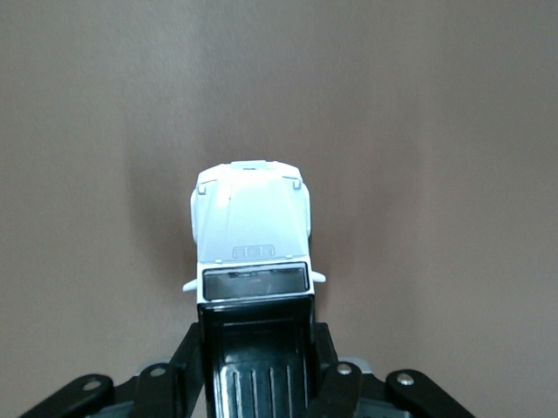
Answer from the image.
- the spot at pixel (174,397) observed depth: 99 mm
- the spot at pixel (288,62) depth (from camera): 163 mm
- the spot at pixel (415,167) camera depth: 175 mm
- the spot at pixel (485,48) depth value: 172 mm
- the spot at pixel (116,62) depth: 155 mm
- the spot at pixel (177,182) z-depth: 163 mm
